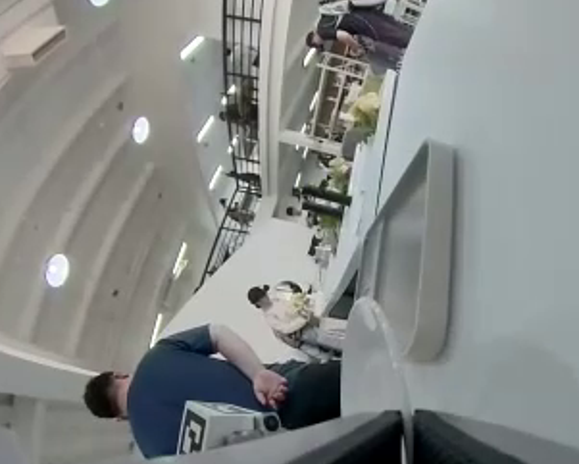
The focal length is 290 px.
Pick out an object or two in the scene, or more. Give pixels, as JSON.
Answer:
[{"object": "plate", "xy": [383, 357]}]

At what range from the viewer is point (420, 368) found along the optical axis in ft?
0.792

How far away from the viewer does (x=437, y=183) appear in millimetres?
255

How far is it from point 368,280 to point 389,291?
4.50 inches

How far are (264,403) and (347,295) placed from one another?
461 mm

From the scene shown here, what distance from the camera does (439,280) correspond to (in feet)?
0.719

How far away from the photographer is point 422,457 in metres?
0.071

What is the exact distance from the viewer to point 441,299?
21.3 cm

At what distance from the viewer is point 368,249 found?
0.541m

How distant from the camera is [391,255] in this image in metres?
0.417

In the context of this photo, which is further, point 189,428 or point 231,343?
point 231,343

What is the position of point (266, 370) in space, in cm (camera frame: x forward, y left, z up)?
(90.6, 9.4, -43.5)

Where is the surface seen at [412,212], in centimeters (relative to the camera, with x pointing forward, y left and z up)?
(36.3, -16.0, 2.9)

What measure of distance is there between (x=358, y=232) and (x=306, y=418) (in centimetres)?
59.1

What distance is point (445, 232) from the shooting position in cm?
23.5

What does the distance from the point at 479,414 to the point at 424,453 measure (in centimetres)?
10.7
